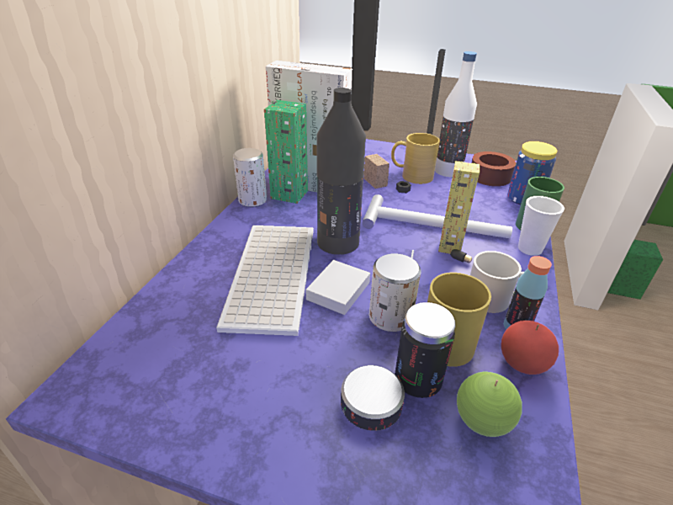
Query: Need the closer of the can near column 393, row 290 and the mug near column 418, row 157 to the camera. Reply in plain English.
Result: Comparing how far the can near column 393, row 290 and the mug near column 418, row 157 are from the camera, the nearer is the can.
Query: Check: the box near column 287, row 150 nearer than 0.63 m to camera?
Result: No
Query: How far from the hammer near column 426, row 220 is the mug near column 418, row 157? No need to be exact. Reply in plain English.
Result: In the real scene, the mug near column 418, row 157 and the hammer near column 426, row 220 are separated by 0.21 m, point to point.
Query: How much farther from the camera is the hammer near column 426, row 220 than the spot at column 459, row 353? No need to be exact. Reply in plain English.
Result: Relative to the camera, the hammer near column 426, row 220 is deeper than the spot at column 459, row 353 by 0.32 m.
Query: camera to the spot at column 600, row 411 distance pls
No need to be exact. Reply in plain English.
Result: The photo places the spot at column 600, row 411 at a depth of 1.53 m.
